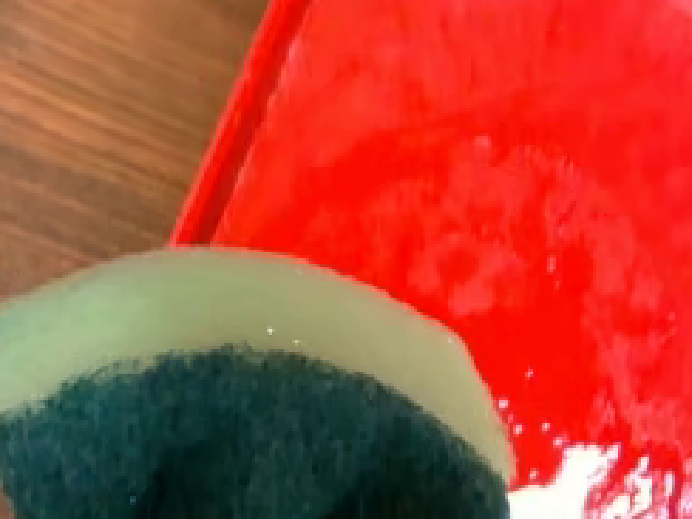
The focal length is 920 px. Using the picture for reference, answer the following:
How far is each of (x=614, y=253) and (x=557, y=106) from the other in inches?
1.81

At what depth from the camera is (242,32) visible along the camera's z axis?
226 mm

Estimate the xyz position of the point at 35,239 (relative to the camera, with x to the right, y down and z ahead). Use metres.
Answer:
(-0.071, -0.005, 0.204)

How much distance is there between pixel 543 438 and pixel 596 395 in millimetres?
22

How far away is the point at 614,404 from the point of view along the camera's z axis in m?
0.281

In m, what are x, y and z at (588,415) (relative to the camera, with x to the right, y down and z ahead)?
(0.069, 0.045, 0.277)

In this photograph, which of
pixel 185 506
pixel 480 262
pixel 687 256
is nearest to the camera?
pixel 185 506

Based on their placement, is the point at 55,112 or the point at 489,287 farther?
the point at 489,287

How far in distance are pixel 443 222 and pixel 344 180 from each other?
3.1cm

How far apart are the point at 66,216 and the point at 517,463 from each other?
0.143m

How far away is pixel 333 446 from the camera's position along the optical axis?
8.1 centimetres

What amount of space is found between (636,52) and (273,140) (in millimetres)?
114

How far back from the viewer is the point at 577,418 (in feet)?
0.903

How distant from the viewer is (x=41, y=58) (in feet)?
0.668

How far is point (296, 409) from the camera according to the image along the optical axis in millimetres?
79

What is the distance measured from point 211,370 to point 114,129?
0.147 metres

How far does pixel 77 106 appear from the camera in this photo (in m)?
0.208

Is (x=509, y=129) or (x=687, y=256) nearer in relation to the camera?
(x=509, y=129)

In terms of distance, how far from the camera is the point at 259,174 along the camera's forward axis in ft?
0.746

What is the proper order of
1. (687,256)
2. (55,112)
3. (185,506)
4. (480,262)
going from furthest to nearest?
(687,256)
(480,262)
(55,112)
(185,506)

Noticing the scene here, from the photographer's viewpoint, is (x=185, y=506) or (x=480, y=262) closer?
(x=185, y=506)

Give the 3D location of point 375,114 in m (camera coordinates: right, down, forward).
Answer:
(0.006, -0.037, 0.242)

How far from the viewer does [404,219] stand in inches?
9.69
